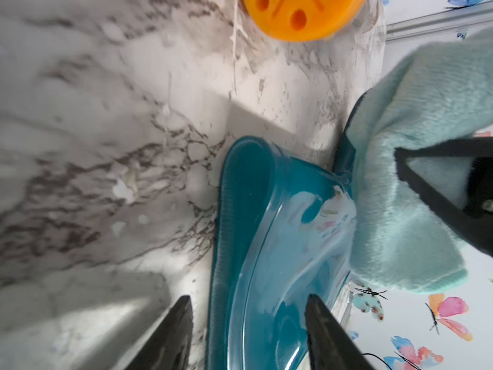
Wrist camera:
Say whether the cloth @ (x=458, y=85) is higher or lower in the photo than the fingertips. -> Higher
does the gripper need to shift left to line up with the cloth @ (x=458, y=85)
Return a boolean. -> False
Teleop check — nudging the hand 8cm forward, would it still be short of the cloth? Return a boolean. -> False
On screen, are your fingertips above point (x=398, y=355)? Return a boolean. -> True
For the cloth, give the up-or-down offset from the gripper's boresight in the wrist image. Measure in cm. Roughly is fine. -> Up 8cm
